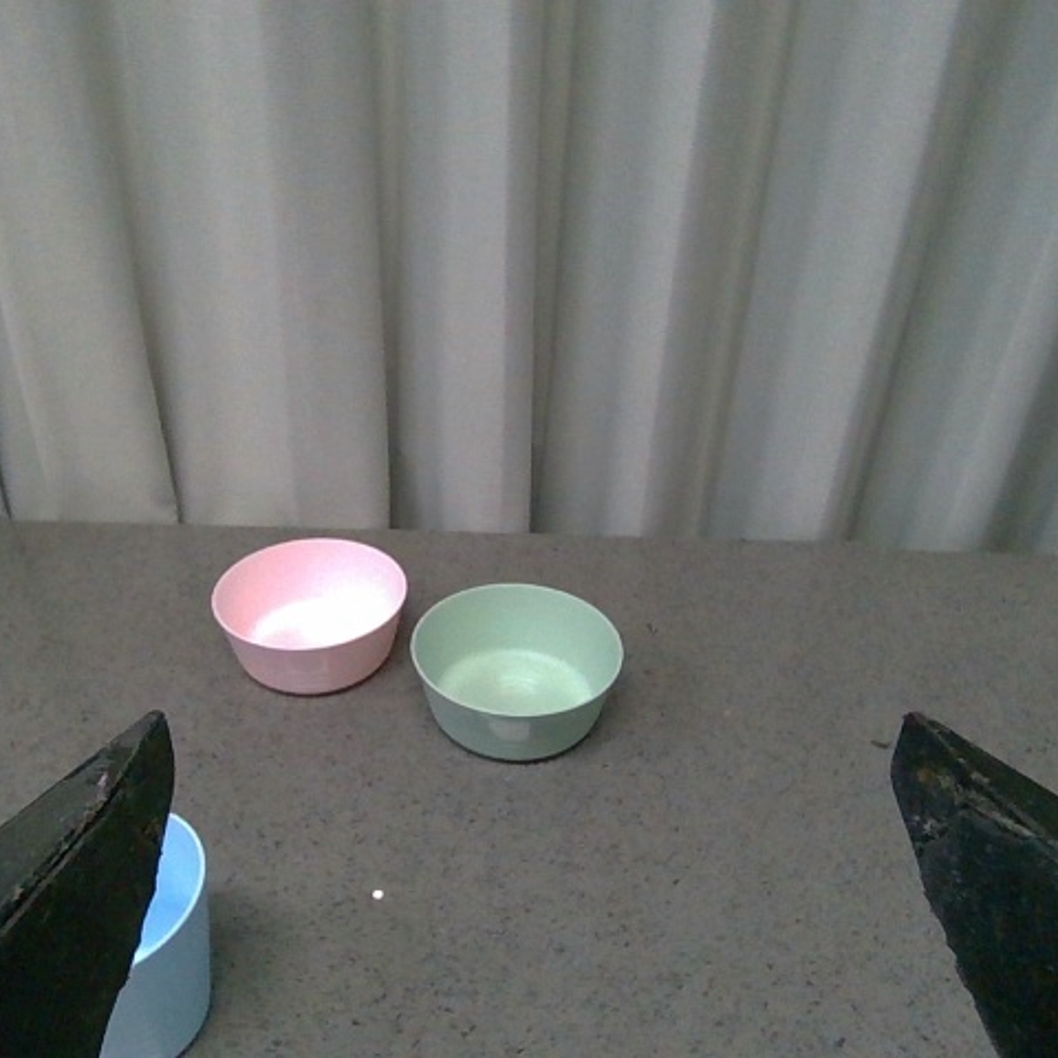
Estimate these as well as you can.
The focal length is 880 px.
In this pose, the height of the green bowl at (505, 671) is 4.3 centimeters.
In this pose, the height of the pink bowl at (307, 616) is 4.4 centimeters.
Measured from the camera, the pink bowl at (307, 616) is 59.6 centimeters away.
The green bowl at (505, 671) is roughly 11.5 centimeters across.
